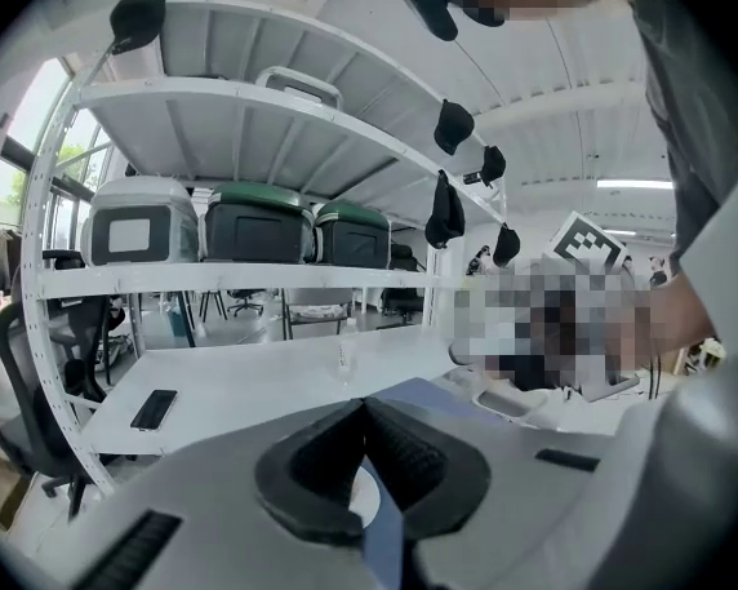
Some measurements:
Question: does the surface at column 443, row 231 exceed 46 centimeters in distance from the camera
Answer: Yep.

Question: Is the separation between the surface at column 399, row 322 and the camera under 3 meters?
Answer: Yep.

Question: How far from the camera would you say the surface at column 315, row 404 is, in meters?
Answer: 0.492 meters.

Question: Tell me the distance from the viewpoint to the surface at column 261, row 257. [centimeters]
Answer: Depth: 46.1 centimeters.

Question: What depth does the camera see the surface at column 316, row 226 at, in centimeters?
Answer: I'd estimate 62.0 centimeters.

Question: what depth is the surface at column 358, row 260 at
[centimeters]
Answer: Looks like 66.7 centimeters.

